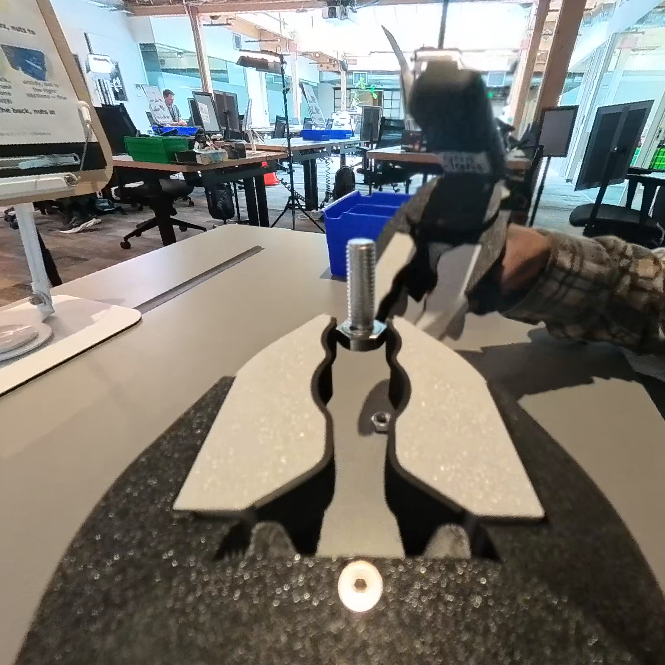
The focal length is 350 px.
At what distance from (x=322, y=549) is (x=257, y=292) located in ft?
1.280

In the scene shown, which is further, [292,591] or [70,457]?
[70,457]

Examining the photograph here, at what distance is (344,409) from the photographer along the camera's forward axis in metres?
0.308

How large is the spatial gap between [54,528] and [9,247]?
386.4 cm

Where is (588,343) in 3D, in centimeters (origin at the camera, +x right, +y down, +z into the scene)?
(30.9, 1.4, 39.0)

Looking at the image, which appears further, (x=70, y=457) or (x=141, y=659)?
(x=70, y=457)

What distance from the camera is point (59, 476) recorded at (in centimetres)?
25.9

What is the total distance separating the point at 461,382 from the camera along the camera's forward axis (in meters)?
0.091

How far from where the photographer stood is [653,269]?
29.3 centimetres

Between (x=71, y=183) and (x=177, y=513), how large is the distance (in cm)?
44.3

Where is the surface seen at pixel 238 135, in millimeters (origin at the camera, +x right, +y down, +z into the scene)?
(-875, -1907, 3600)

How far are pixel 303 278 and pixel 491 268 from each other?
1.264 ft

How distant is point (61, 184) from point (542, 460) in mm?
471

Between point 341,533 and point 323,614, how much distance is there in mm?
187

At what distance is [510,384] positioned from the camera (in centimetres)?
32.9

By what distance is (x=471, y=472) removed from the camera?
67 mm

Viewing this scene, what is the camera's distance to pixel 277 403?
0.086 m

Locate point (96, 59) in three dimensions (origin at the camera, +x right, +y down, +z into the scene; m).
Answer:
(-2.728, -3.217, 4.584)

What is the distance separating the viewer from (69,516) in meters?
0.231

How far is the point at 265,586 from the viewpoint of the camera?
0.049 m
